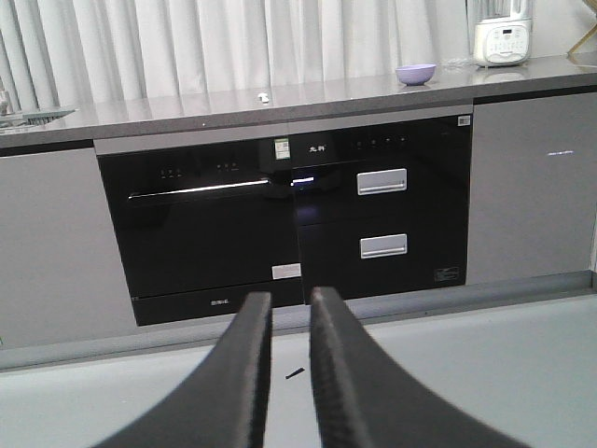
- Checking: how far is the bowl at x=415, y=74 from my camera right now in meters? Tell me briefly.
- 1.50 m from the camera.
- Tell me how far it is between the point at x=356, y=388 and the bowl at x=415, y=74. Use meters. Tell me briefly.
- 1.56 m or so.
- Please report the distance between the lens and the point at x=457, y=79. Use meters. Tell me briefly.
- 1.58 m or so.
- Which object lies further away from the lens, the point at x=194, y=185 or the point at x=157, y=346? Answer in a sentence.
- That would be the point at x=157, y=346.
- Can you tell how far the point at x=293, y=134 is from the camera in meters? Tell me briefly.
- Roughly 1.43 m.
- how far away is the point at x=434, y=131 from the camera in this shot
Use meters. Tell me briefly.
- Depth: 1.47 m.
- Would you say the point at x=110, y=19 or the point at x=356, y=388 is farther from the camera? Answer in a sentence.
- That would be the point at x=110, y=19.
